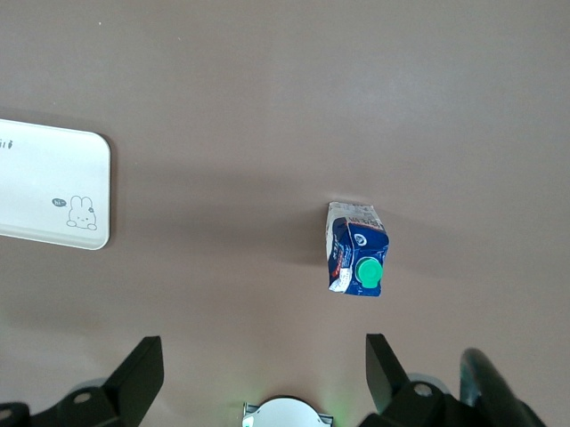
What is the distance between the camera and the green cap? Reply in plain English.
Its depth is about 0.412 metres.
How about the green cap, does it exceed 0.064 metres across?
no
